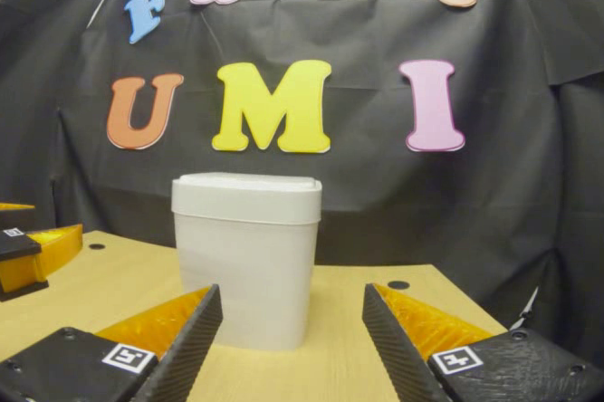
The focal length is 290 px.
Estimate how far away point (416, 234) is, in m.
0.744
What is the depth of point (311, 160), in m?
0.811
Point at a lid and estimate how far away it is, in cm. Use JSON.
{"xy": [220, 196], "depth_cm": 34.2}
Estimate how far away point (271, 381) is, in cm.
28.9
